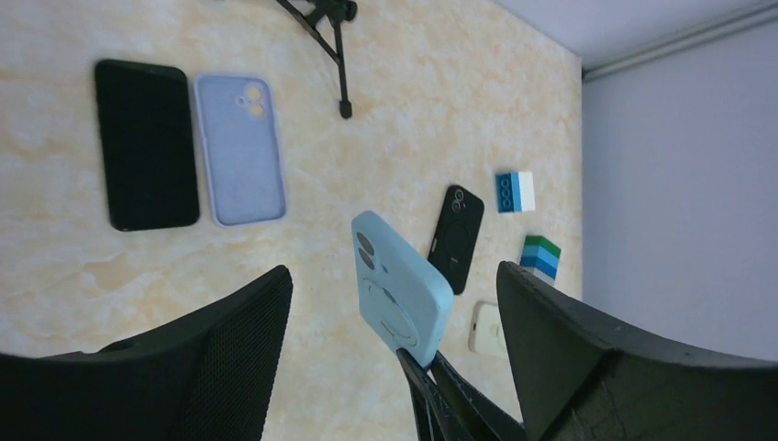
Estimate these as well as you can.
side shift to align with the lilac case near [236, 115]: 16.2 cm to the left
forward gap from the fingertips along the approach axis to the black handset near [452, 248]: 25.4 cm
fingers to the lilac case near [236, 115] forward along the gripper's pointing direction: 25.7 cm
